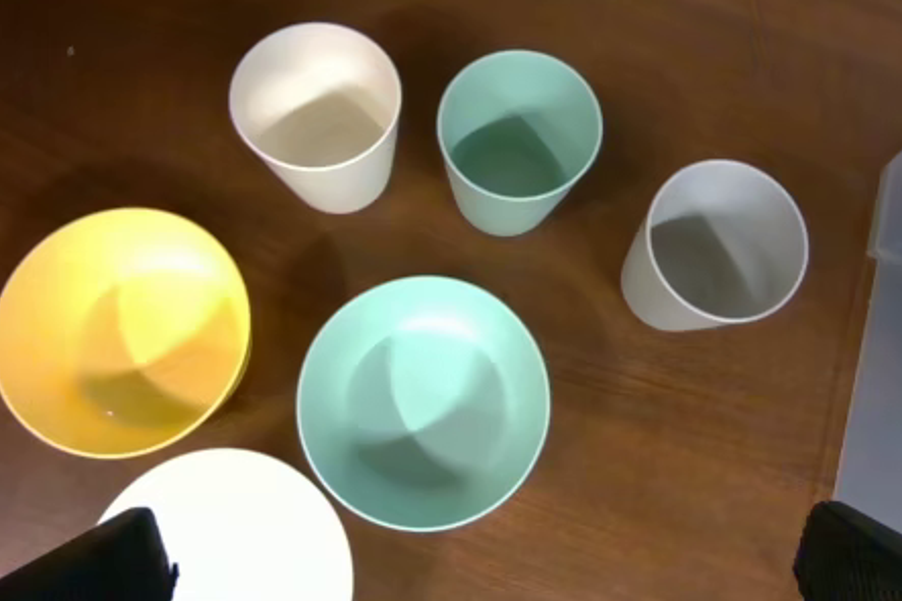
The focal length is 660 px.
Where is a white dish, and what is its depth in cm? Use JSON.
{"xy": [255, 540], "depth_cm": 33.2}
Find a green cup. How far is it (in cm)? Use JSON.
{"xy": [518, 108], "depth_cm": 35.8}
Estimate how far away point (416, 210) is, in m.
0.386
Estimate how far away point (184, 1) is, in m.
0.408
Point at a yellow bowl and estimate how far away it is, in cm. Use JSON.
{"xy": [119, 326], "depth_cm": 35.6}
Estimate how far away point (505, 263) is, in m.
0.382
